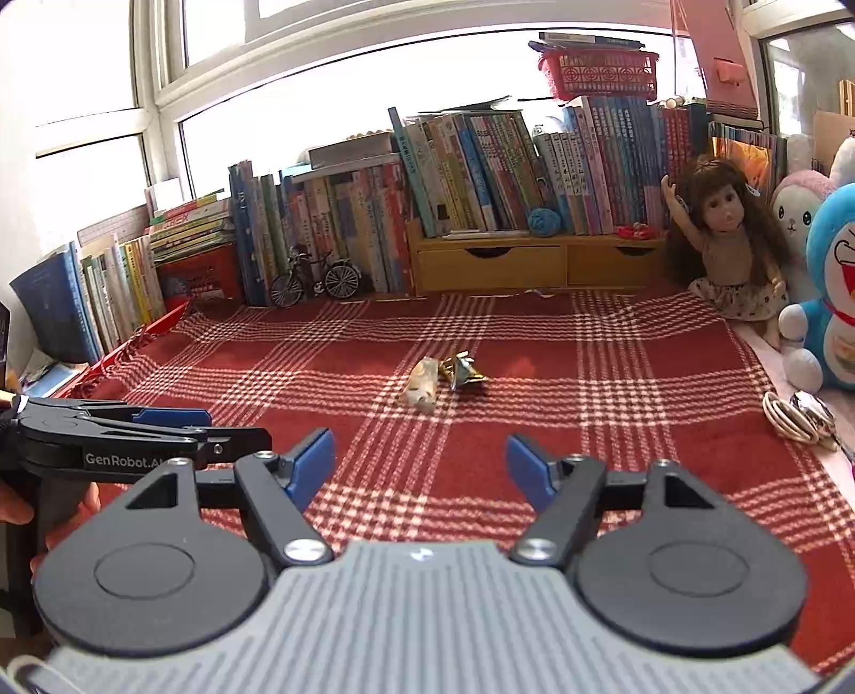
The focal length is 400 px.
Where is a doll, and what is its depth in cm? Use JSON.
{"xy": [728, 227], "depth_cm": 40.9}
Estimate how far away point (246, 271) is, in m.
0.751
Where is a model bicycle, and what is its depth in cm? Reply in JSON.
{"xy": [340, 275], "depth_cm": 74.0}
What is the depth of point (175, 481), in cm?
7.2
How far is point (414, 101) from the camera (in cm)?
72.8
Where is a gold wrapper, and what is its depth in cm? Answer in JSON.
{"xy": [458, 369], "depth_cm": 39.3}
